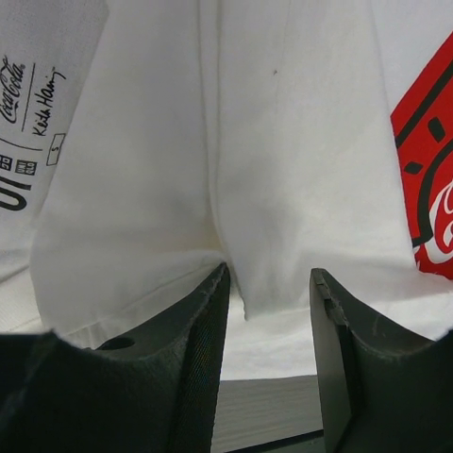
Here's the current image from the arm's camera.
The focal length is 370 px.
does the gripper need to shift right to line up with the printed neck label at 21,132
no
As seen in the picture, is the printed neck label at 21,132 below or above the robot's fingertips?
above
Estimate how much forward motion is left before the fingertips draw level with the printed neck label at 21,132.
0.6 cm
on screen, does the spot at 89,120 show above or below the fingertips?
above
